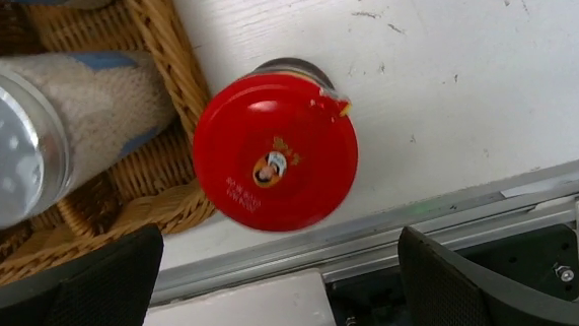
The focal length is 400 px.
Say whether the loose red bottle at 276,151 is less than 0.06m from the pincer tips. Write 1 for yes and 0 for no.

1

